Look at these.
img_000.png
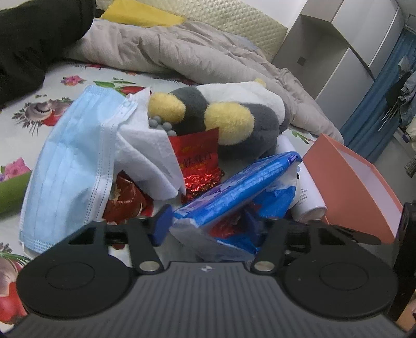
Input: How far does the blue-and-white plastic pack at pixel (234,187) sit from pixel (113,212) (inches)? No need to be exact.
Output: 4
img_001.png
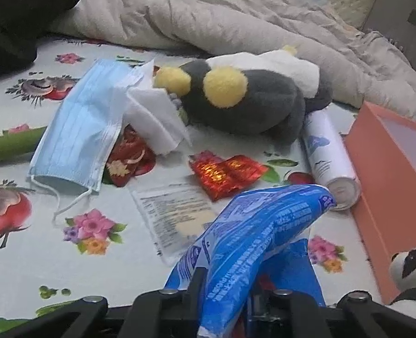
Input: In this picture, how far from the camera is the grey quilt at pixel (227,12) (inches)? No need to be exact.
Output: 30
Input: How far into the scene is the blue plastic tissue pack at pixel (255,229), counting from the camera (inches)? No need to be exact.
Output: 5
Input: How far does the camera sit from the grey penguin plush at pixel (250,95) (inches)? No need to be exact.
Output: 17
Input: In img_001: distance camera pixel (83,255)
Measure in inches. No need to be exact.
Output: 11
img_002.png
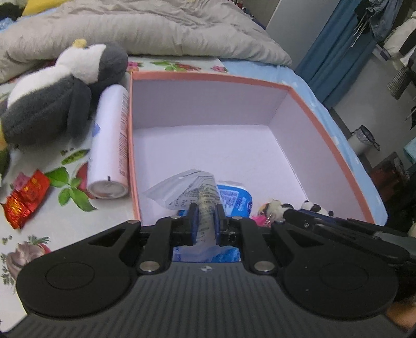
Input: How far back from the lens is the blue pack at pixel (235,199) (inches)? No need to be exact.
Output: 9
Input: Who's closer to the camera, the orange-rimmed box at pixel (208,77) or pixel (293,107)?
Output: orange-rimmed box at pixel (208,77)
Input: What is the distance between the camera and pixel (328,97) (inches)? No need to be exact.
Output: 71
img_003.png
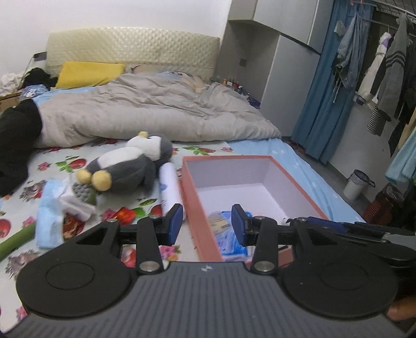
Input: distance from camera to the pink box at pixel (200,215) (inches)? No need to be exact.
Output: 16
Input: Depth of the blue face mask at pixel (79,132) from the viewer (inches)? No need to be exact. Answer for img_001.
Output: 14
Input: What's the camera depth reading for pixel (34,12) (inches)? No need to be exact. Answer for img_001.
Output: 20
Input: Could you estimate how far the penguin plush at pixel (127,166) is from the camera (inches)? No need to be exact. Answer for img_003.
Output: 18
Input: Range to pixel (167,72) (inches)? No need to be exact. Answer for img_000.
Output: 19
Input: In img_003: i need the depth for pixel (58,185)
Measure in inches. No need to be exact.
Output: 15
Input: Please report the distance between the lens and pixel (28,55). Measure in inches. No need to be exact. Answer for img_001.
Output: 20
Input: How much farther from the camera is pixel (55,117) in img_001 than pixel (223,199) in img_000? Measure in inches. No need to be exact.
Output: 9
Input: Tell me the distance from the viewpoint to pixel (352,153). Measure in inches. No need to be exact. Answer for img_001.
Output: 19
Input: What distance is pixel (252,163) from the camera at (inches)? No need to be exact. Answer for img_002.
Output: 14
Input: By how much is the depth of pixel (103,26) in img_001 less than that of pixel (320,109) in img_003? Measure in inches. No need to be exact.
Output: 56
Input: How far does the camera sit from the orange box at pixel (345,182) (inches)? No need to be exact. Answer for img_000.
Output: 10
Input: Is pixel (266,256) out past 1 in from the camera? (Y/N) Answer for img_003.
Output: Y
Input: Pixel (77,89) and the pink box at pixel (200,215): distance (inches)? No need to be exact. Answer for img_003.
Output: 60
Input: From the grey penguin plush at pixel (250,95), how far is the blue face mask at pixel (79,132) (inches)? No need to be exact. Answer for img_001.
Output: 8
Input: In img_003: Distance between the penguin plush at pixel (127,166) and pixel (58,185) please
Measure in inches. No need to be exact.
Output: 8
